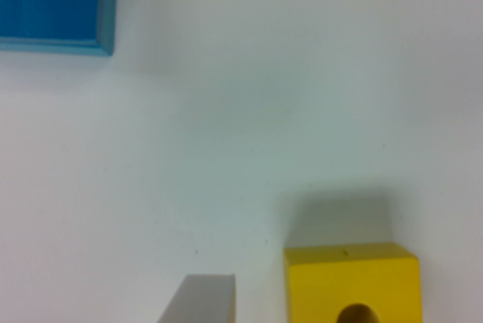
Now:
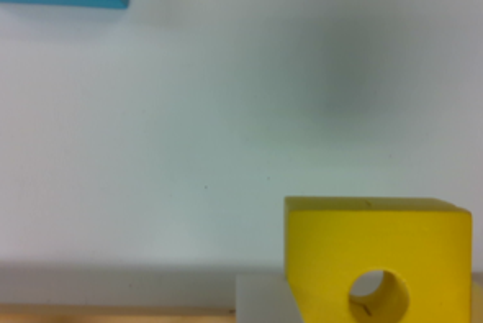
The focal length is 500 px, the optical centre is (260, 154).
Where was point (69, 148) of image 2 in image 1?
[47, 209]
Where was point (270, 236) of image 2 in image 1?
[270, 306]
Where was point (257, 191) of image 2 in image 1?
[256, 255]
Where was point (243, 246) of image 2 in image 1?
[239, 317]
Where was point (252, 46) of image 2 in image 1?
[250, 96]
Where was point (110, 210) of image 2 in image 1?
[92, 278]
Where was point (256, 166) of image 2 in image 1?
[254, 227]
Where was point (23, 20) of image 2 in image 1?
out of view
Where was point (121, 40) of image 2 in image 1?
[106, 90]
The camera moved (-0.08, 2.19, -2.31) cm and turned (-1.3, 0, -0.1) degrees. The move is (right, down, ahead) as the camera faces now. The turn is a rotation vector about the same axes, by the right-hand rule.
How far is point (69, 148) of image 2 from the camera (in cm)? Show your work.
In image 1: (47, 209)
Lens distortion: small
Corrected for the turn = (47, 209) rotated by (1.3, 0, 0.1) degrees = (47, 197)
Shift in y = 197 - 148 = 49 px
Pixels from centre = 197 - 154 = 43 px
Depth = (focal length × move down - pixels from centre × move ahead) / shift = (500 × 2.19 - 43 × (-2.31)) / 49 = (1095 - (-99.33)) / 49 = 1194.33 / 49 = 24.4 cm
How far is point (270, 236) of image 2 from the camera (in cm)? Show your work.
In image 1: (270, 306)
Lens distortion: small
Corrected for the turn = (270, 306) rotated by (1.3, 0, 0.1) degrees = (270, 294)
Shift in y = 294 - 236 = 58 px
Pixels from centre = 294 - 154 = 140 px
Depth = (focal length × move down - pixels from centre × move ahead) / shift = (500 × 2.19 - 140 × (-2.31)) / 58 = (1095 - (-323.4)) / 58 = 1418.4 / 58 = 24.5 cm
